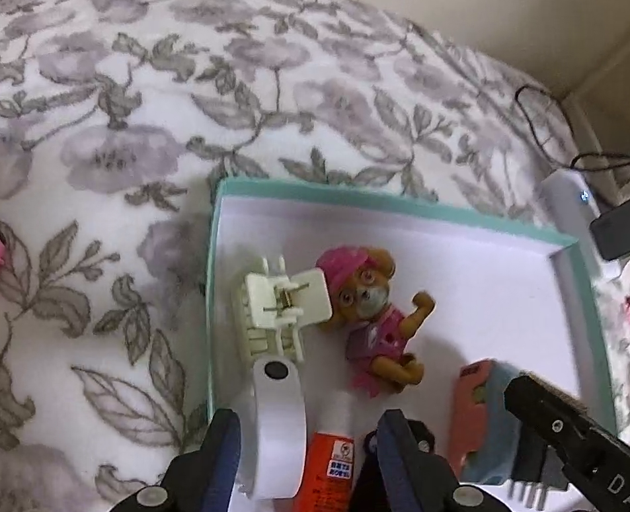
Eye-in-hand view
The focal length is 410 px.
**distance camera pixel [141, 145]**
~224mm

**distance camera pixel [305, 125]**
~273mm

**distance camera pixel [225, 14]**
~309mm

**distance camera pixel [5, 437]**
~135mm

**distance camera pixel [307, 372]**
~198mm

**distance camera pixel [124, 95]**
~235mm

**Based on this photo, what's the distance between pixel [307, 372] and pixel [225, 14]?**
~305mm

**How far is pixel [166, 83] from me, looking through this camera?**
~251mm

